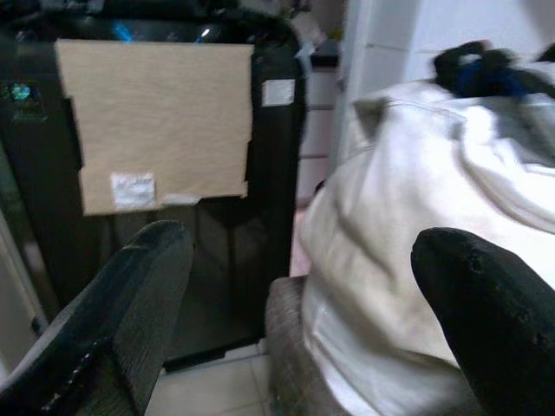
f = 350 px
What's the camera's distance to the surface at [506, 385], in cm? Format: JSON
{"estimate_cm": 7}
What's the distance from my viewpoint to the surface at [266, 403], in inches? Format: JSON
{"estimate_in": 33}
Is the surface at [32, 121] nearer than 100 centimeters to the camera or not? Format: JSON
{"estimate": true}
